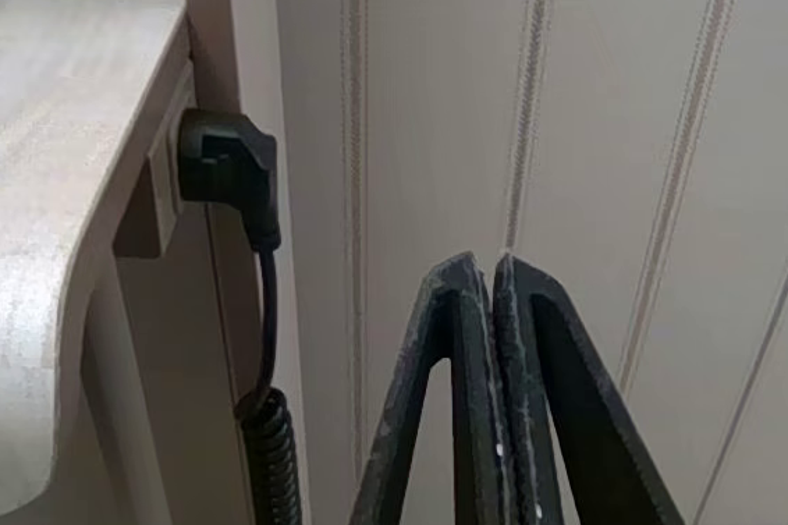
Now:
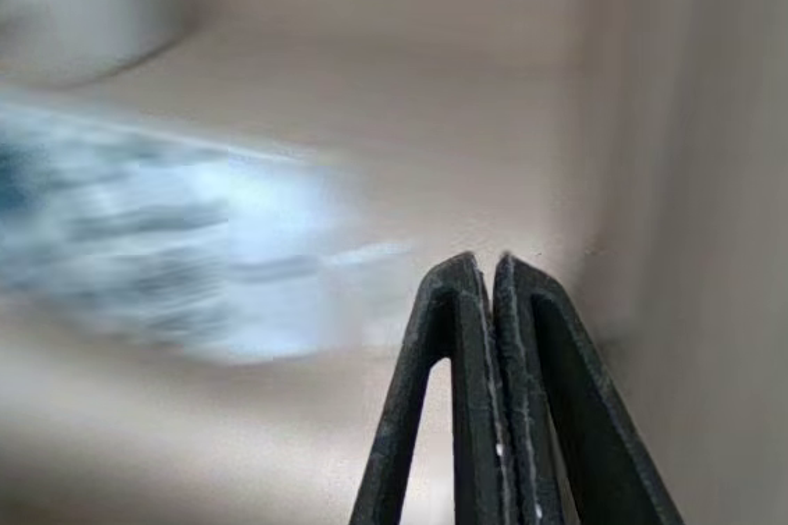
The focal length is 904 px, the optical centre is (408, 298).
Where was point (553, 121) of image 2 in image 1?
out of view
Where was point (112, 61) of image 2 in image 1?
out of view
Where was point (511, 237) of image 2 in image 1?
[88, 19]
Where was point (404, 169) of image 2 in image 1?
out of view
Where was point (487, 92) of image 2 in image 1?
out of view
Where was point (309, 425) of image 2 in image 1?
out of view
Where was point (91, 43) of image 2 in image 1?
out of view
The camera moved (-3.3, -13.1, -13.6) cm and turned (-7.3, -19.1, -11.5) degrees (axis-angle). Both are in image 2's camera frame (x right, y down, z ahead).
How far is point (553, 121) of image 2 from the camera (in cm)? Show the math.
Same point in image 1: out of view, so can't triangulate
Estimated depth ≈ 56.0 cm
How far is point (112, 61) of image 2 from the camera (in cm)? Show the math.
Same point in image 1: out of view, so can't triangulate
Estimated depth ≈ 61.9 cm
